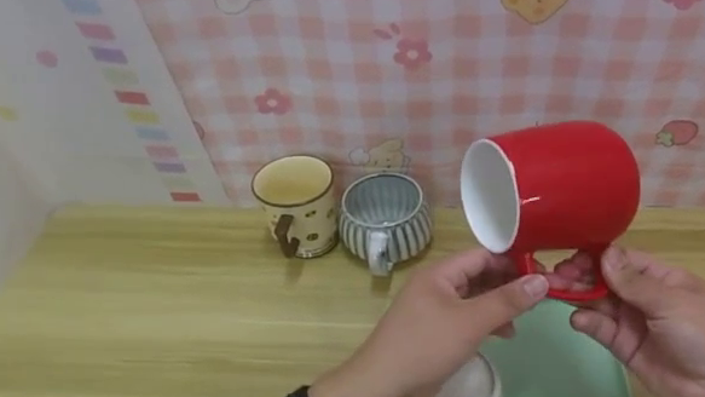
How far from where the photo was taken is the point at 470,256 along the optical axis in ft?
1.263

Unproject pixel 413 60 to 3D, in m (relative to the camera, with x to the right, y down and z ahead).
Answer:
(0.056, -0.141, 0.554)

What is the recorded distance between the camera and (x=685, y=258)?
0.633m

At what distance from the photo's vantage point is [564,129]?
0.356 metres

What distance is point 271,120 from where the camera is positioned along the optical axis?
65.0 centimetres

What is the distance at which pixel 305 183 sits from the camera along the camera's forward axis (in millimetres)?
620

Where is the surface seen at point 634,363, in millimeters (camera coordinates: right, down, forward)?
(180, 117, 369)

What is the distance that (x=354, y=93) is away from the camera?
0.600m

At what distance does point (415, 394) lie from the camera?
0.339m

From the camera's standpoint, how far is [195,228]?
714 mm

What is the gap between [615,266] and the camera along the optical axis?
0.367 meters
